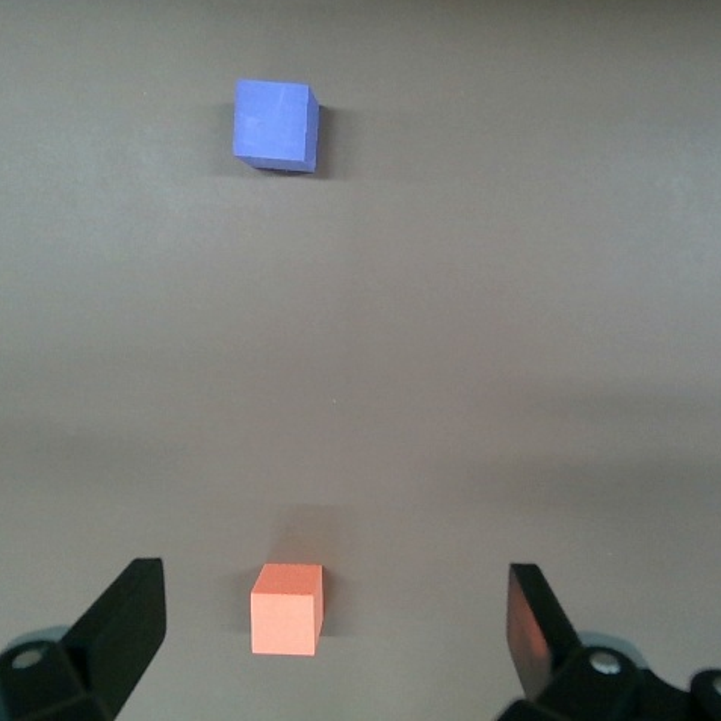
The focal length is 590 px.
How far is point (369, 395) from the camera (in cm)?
56.6
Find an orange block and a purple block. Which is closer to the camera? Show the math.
Orange block: pixel (287, 609), depth ≈ 54.1 cm
Purple block: pixel (274, 124), depth ≈ 47.1 cm
Compare the depths: 47.1 < 54.1
Closer to the camera: purple block
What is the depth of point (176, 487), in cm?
58.9
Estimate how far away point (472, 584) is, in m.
0.595
